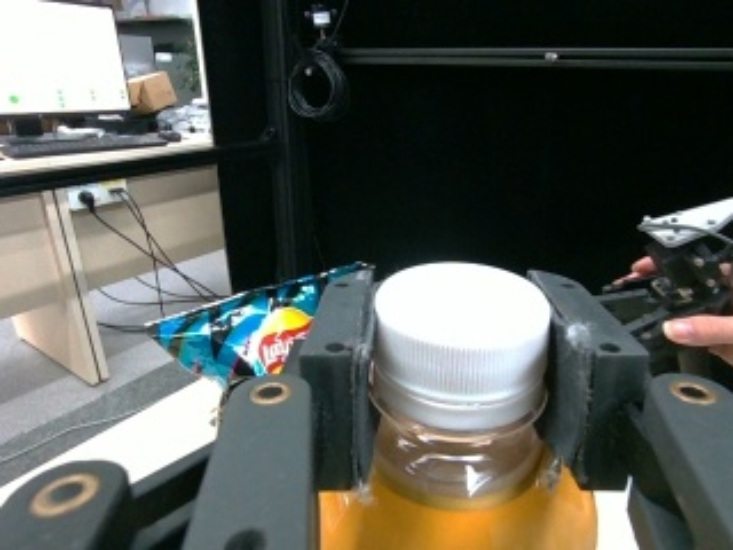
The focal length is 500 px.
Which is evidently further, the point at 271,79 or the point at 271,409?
the point at 271,79

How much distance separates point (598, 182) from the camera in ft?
3.56

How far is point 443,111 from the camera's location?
1.25 metres

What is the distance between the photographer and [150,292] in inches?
93.60

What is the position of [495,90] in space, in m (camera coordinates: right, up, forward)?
(0.311, 0.441, 1.161)

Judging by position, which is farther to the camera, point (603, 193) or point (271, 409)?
point (603, 193)

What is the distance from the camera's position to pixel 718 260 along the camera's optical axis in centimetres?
33.4

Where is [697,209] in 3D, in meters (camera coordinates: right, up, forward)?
(0.259, 0.051, 0.366)

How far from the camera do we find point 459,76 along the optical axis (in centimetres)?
120.2

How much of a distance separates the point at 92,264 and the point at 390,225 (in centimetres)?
93.8

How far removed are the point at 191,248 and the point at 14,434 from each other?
75.7 centimetres

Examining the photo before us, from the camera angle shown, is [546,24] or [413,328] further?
[546,24]

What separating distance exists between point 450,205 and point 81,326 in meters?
1.22

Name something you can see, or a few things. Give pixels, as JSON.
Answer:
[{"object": "cap", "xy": [459, 315]}]

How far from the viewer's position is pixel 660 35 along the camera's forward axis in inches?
37.08

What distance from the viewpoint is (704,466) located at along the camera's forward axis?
2.04 inches

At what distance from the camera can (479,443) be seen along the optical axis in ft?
0.25

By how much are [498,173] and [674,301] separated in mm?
901
